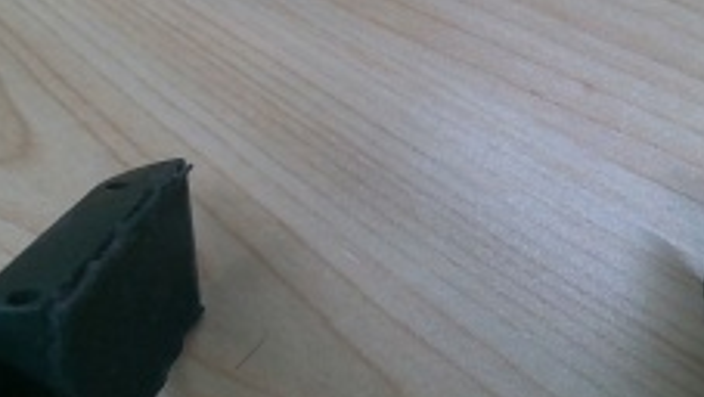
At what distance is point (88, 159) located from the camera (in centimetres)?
11.7

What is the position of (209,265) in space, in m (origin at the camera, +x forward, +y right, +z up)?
(0.108, -0.022, -0.010)

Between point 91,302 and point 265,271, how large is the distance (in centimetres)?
4.4

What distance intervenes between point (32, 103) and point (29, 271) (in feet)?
0.22

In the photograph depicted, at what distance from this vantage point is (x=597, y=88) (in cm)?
11.7

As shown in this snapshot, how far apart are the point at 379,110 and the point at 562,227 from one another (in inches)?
1.45

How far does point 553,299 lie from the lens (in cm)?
10.2

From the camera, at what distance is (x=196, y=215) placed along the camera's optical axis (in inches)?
4.39

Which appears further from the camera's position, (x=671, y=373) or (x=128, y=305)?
(x=671, y=373)

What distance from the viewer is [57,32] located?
0.422 feet

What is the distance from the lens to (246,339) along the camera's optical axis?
0.10 metres

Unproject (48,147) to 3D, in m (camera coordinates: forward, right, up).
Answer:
(0.118, -0.052, 0.009)

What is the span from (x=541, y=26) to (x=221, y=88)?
0.06 m

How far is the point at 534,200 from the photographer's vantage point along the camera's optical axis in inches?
4.29

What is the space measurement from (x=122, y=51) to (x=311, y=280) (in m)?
0.06

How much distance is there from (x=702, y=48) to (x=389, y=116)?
60 millimetres

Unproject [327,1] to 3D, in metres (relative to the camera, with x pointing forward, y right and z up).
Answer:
(0.129, -0.005, 0.038)

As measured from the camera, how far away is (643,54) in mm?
120

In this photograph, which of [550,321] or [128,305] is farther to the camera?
[550,321]

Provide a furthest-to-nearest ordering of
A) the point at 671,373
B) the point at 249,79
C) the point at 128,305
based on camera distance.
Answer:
1. the point at 249,79
2. the point at 671,373
3. the point at 128,305

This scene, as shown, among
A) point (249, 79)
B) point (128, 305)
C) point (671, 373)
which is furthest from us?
point (249, 79)

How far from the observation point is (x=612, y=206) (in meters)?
0.11

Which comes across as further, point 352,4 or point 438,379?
point 352,4
